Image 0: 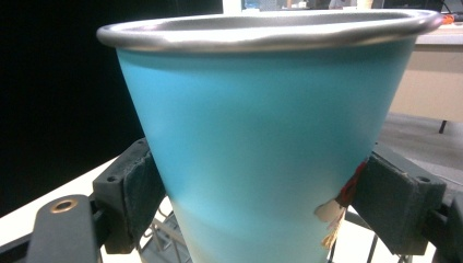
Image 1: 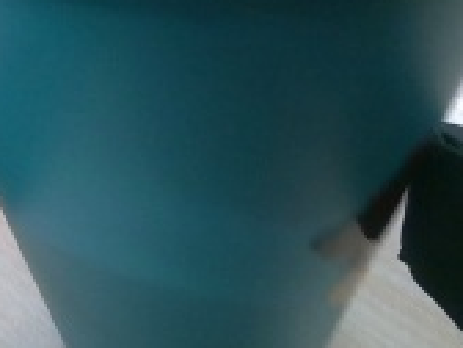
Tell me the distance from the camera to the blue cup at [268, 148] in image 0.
approximately 4.8 centimeters

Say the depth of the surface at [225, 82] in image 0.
approximately 4.1 centimeters

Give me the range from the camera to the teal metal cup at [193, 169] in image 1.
approximately 6.3 centimeters

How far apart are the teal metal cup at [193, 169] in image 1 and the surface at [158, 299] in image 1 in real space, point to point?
approximately 2.9 centimeters

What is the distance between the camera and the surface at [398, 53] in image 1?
approximately 6.1 centimeters

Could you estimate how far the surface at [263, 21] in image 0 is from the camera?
approximately 10.7 centimeters

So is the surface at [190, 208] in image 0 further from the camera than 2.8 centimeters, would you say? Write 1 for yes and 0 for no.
1

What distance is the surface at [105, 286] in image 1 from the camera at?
approximately 8.5 centimeters

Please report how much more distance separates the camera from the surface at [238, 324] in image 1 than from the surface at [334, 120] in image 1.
approximately 2.7 centimeters

